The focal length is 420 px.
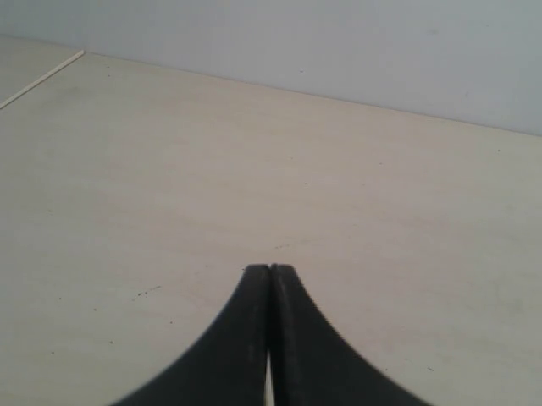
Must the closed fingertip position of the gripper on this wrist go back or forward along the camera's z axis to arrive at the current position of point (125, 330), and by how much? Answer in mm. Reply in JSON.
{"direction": "forward", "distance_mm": 175}

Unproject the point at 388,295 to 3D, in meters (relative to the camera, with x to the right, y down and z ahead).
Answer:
(0.099, 0.093, 0.348)

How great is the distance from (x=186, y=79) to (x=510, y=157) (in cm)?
47.5

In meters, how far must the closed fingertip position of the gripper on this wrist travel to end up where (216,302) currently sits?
0.215

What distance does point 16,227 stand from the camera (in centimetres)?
35.7

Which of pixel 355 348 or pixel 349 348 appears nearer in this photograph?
pixel 349 348

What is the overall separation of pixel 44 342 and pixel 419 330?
0.883ft

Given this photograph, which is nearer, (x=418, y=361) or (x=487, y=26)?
(x=418, y=361)

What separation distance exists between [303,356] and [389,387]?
0.015 metres

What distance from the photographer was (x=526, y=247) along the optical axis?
16.52 inches

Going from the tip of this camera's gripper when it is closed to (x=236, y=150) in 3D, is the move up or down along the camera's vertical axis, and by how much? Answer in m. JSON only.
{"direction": "up", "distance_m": 0.073}

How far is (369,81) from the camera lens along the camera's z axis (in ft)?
2.112

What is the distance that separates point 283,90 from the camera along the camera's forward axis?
0.652 meters

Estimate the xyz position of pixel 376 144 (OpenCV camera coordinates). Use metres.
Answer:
(0.142, -0.053, 0.552)

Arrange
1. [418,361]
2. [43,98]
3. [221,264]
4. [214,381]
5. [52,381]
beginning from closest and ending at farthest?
1. [214,381]
2. [52,381]
3. [418,361]
4. [221,264]
5. [43,98]

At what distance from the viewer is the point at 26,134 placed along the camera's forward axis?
1.543ft

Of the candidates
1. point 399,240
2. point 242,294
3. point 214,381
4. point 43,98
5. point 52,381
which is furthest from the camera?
point 43,98

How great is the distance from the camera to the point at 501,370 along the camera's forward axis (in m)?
0.306

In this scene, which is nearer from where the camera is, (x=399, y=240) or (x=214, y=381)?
(x=214, y=381)

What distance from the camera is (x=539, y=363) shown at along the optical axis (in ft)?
1.029

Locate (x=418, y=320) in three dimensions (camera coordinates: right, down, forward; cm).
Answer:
(11.8, 10.8, 33.1)

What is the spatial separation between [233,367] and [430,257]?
1.181 feet

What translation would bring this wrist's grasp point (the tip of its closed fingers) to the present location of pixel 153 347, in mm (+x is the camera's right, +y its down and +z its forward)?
(-80, 79, 167)

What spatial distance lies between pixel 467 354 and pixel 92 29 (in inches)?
25.83

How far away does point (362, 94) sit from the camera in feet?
2.155

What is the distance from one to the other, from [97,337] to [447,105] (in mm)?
581

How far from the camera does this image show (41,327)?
288 millimetres
